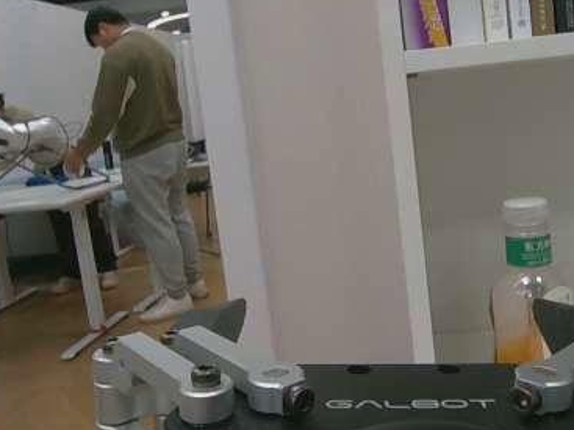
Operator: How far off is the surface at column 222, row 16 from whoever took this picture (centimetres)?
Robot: approx. 76.0 cm
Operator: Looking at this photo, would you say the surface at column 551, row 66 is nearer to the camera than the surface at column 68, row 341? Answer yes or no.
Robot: yes
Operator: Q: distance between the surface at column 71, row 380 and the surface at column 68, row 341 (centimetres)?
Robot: approx. 48.3 cm
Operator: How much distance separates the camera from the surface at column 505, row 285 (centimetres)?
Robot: approx. 54.3 cm
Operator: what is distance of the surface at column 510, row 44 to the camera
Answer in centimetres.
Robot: approx. 47.7 cm
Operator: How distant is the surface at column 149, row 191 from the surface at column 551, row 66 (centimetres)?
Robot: approx. 262.6 cm
